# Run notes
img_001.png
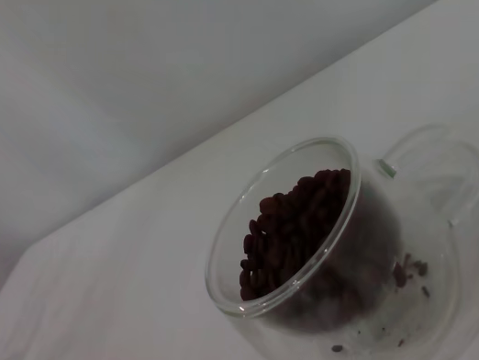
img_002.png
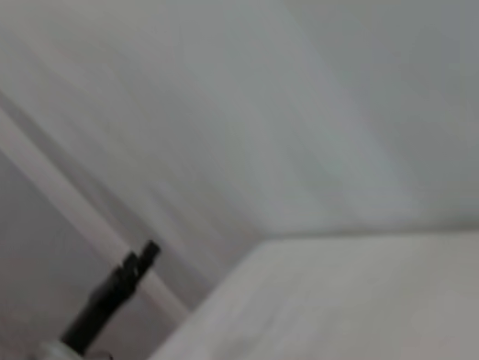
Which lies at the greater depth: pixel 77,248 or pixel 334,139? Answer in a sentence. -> It's pixel 77,248.
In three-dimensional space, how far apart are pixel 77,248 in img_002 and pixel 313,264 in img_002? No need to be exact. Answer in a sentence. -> I get 102cm.
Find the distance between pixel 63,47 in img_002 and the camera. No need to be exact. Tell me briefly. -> About 89cm.
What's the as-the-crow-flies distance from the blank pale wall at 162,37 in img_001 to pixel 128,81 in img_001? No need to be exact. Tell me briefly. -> approx 7cm
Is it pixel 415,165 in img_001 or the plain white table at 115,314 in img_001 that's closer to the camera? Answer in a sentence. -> Pixel 415,165 in img_001 is the nearer one.
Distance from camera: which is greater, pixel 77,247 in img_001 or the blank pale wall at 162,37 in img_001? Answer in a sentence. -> It would be pixel 77,247 in img_001.
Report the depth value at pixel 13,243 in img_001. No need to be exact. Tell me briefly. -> Approximately 85cm.
